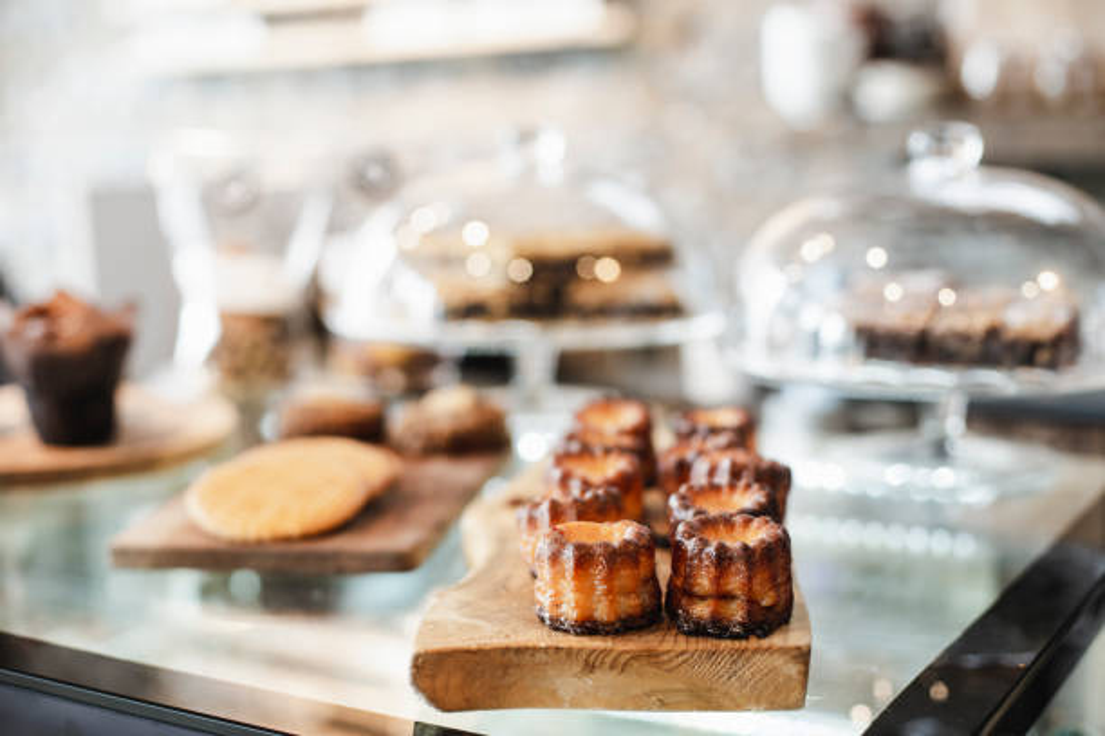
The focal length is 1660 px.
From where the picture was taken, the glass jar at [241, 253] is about 146.7 cm away.
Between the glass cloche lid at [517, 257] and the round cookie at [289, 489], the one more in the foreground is the round cookie.
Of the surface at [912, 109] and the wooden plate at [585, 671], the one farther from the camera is the surface at [912, 109].
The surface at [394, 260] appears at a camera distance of 117.8 cm.
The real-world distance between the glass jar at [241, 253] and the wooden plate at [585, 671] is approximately 84.4 cm.
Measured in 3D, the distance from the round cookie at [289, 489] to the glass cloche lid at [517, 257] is 32.8 cm.
